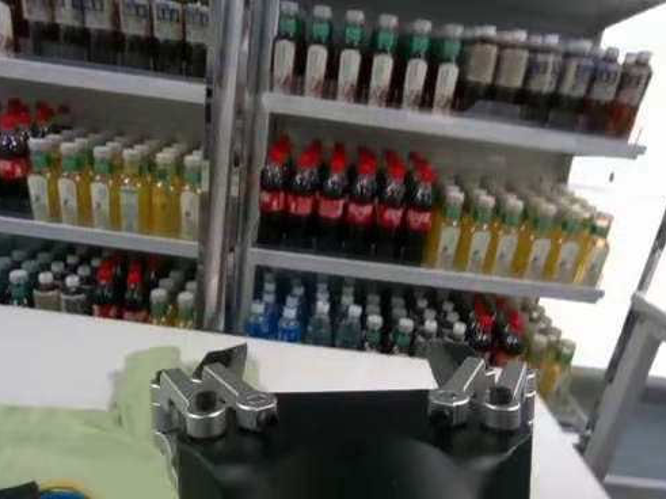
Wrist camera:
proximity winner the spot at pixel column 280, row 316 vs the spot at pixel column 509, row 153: spot at pixel column 280, row 316
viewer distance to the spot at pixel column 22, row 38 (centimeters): 99.1
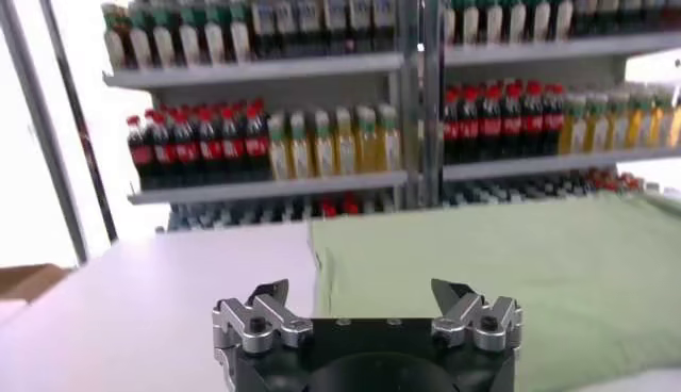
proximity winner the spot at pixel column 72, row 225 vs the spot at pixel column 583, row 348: spot at pixel column 583, row 348
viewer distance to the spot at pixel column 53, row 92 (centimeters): 160.7
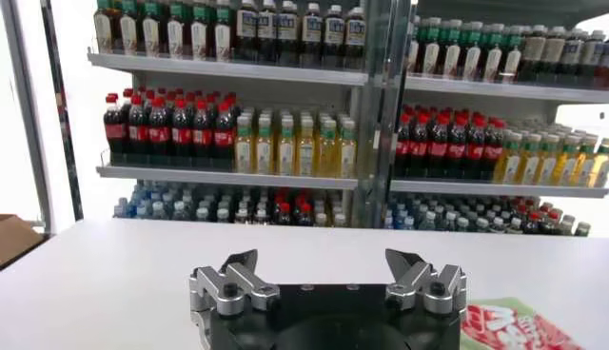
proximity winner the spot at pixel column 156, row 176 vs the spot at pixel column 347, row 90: spot at pixel column 156, row 176
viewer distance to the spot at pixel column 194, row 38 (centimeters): 99.0
